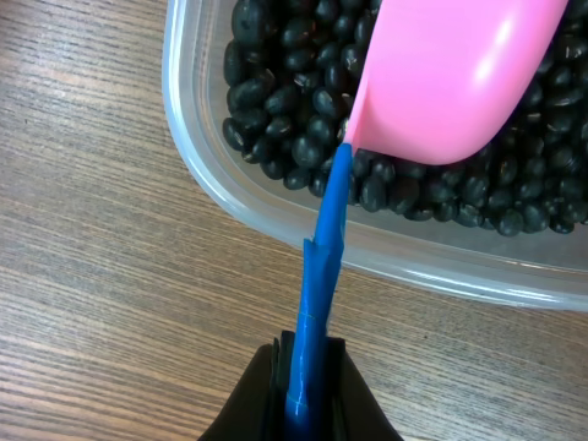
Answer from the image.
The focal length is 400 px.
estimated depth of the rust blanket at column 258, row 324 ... rust blanket not visible
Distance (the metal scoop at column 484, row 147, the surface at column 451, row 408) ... metal scoop not found
the surface at column 267, row 354–the surface at column 343, row 109 distance ... 75 mm
range the surface at column 322, row 387 to the surface at column 185, row 130 ... 67 mm
lens-to-pink scoop at column 463, row 74 distance ... 99 mm
